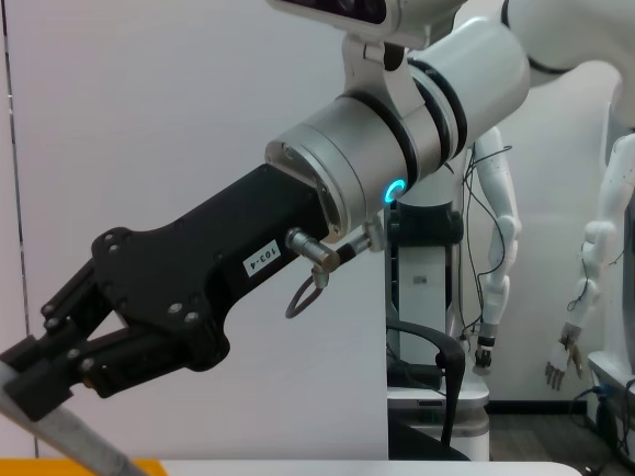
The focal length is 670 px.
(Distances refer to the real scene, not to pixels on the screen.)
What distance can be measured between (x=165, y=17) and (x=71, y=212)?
23.2 centimetres

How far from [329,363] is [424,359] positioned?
1860 millimetres

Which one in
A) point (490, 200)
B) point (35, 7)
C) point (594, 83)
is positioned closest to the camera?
point (35, 7)

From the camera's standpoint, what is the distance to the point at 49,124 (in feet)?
2.364

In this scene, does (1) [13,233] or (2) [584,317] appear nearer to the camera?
(1) [13,233]

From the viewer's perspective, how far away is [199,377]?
0.752 metres

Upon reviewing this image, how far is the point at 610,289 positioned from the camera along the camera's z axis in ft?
8.685

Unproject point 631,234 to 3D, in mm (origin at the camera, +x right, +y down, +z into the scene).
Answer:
(1156, -14, 2483)

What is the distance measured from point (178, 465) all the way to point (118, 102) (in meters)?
0.399

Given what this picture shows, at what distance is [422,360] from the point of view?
8.307 ft

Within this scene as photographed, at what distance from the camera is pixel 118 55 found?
71.0cm

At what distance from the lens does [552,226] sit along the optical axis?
2712 millimetres

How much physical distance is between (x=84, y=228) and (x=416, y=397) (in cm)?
182.0

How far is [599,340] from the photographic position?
9.227 ft

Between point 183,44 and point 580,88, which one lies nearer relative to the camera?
point 183,44

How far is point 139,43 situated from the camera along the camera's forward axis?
2.321ft

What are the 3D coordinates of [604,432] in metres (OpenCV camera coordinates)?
(1.108, 0.753, 2.598)

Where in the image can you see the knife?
(79, 443)
